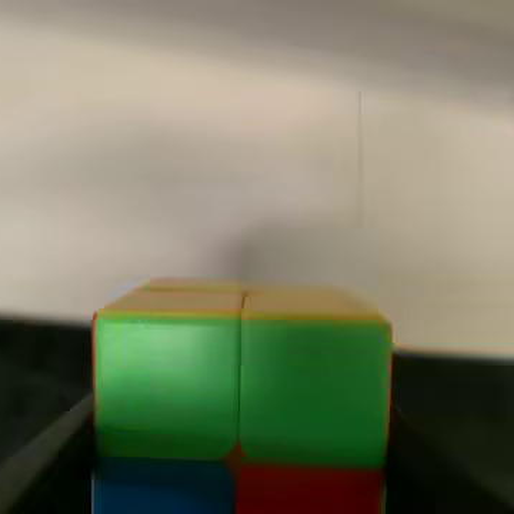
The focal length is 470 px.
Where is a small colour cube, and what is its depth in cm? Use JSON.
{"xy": [142, 486], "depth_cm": 8.2}
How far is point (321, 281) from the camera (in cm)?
21.9
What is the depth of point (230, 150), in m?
0.226
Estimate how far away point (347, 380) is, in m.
0.079
